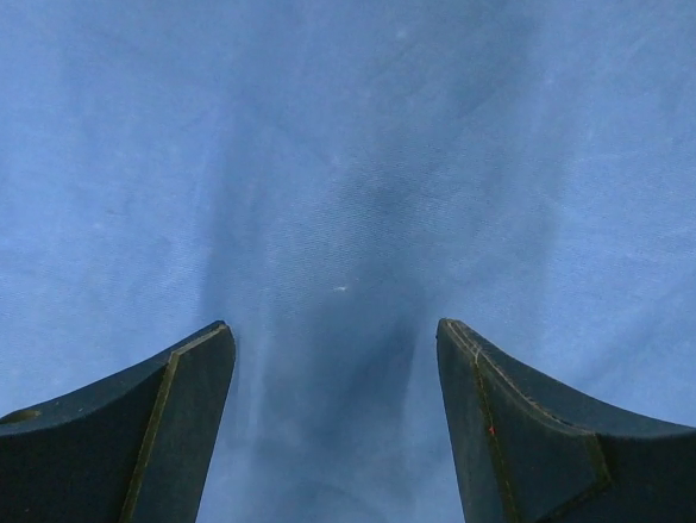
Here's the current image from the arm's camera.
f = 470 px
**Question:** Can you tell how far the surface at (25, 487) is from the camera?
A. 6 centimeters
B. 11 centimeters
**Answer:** A.

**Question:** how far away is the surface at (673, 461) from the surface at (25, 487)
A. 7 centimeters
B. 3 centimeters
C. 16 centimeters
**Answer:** A.

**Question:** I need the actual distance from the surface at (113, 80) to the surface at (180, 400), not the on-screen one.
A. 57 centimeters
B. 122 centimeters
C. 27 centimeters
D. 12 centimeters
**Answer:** D.

